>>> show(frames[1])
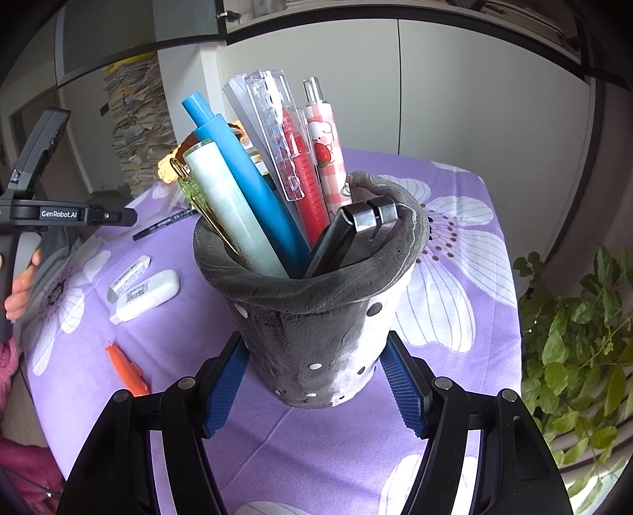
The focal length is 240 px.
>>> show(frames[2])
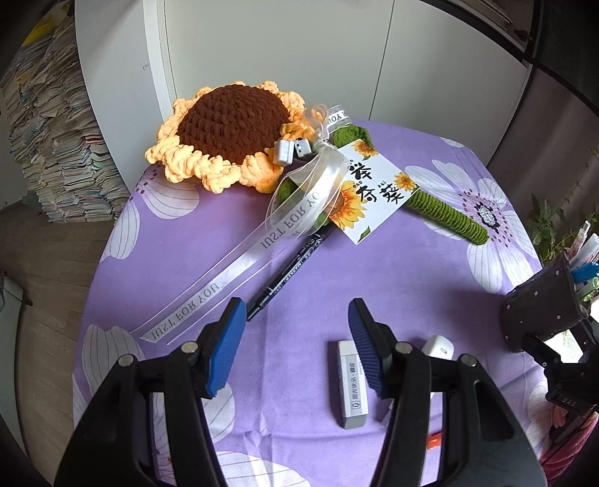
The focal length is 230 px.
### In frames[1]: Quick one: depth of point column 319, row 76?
Point column 319, row 76 sits about 46.8 centimeters away.

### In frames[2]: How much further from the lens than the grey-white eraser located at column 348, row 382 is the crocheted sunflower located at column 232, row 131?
That's about 6.8 centimeters.

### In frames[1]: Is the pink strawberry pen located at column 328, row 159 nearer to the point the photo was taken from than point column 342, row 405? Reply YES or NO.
YES

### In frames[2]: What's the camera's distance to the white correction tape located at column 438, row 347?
Maybe 13.2 centimeters.

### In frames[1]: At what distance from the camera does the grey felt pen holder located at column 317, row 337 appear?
Roughly 5.9 centimeters.

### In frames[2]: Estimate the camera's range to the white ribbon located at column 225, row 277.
It's 17.5 centimeters away.

